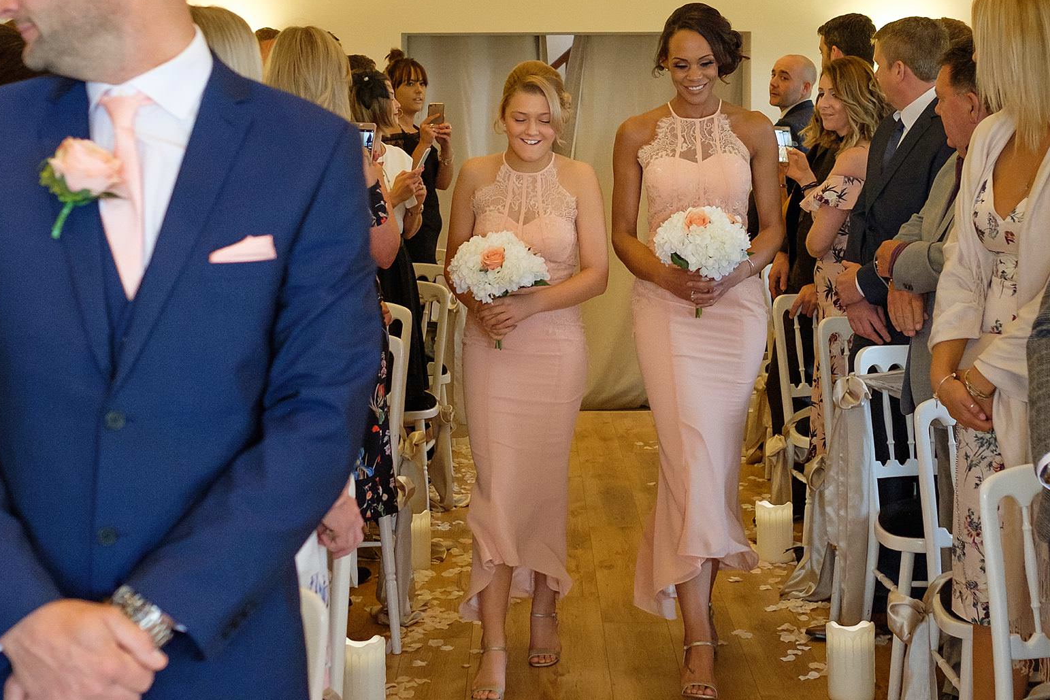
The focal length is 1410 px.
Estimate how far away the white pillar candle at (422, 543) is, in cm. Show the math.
Endpoints: (422, 512), (421, 570)
Actual size ≈ 22.5 cm
Size in the image = sqrt((422 - 421)^2 + (570 - 512)^2) = 58 px
Distance from the camera = focal length * actual size / size in the image = 1410 * 22.5 / 58 = 547.0 cm
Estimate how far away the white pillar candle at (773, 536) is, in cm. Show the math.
Endpoints: (768, 501), (769, 564)
Actual size ≈ 24.6 cm
Size in the image = sqrt((769 - 768)^2 + (564 - 501)^2) = 63 px
Distance from the camera = focal length * actual size / size in the image = 1410 * 24.6 / 63 = 550.6 cm
